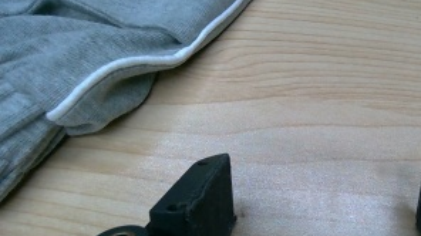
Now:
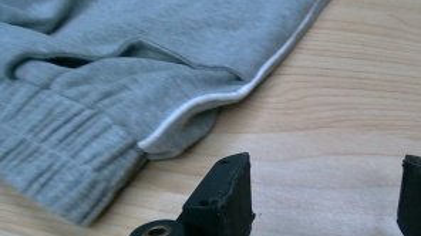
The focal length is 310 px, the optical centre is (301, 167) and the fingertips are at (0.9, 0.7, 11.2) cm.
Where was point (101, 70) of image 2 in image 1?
[5, 29]
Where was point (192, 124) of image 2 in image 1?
[118, 93]
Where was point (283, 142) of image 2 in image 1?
[228, 113]
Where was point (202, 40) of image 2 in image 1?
out of view
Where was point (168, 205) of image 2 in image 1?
[92, 187]
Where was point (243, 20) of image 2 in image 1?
out of view
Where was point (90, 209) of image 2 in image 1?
out of view
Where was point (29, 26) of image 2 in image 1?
out of view
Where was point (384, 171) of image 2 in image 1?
[341, 142]
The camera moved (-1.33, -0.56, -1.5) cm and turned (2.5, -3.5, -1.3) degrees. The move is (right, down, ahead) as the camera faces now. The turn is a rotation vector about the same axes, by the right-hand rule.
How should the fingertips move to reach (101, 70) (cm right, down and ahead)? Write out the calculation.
Match in image 1: (5, 29)
Lens distortion: small
With the camera's turn undone = (5, 29) rotated by (-2.5, 3.5, 1.3) degrees = (47, 46)
Shift in x = 47 - 101 = -54 px
Pixels from centre = 47 - 301 = -254 px
Depth = (focal length * move right - pixels from centre * move ahead) / shift = (310 * (-1.33) - (-254) * (-1.5)) / (-54) = (-412.3 - 381) / (-54) = -793.3 / (-54) = 14.7 cm
Right of the camera = (x - centre x) * depth / focal length = (101 - 301) * 14.7 / 310 = -9.5 cm
Down from the camera = (y - centre y) * depth / focal length = (70 - 167) * 14.7 / 310 = -4.6 cm
From the fingertips = (right, down, depth) - fingertips = (-9.5, -4.6, 14.7) - (0.9, 0.7, 11.2) = (-10.4, -5.3, 3.5) cm
Would closing now pinch that exact spot? no
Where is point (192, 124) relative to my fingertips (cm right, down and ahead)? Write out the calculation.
Match in image 1: (118, 93)
Lens distortion: small
With the camera's turn undone = (118, 93) rotated by (-2.5, 3.5, 1.3) degrees = (146, 106)
Shift in x = 146 - 192 = -46 px
Pixels from centre = 146 - 301 = -155 px
Depth = (focal length * move right - pixels from centre * move ahead) / shift = (310 * (-1.33) - (-155) * (-1.5)) / (-46) = (-412.3 - 232.5) / (-46) = -644.8 / (-46) = 14.0 cm
Right of the camera = (x - centre x) * depth / focal length = (192 - 301) * 14.0 / 310 = -4.9 cm
Down from the camera = (y - centre y) * depth / focal length = (124 - 167) * 14.0 / 310 = -1.9 cm
From the fingertips = (right, down, depth) - fingertips = (-4.9, -1.9, 14.0) - (0.9, 0.7, 11.2) = (-5.8, -2.6, 2.8) cm
Would closing now pinch that exact spot? no
